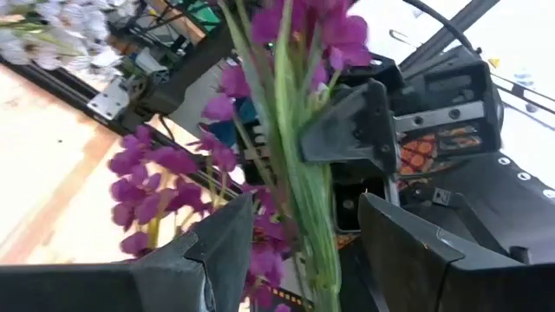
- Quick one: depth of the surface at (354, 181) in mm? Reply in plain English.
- From the lens, the surface at (354, 181) is about 220 mm away.
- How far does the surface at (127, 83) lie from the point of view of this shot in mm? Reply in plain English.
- Measured from the camera, the surface at (127, 83) is 641 mm away.
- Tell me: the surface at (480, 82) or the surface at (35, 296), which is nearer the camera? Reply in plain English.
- Between the surface at (480, 82) and the surface at (35, 296), the one closer to the camera is the surface at (35, 296).
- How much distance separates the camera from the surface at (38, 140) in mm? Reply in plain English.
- The depth at the surface at (38, 140) is 438 mm.
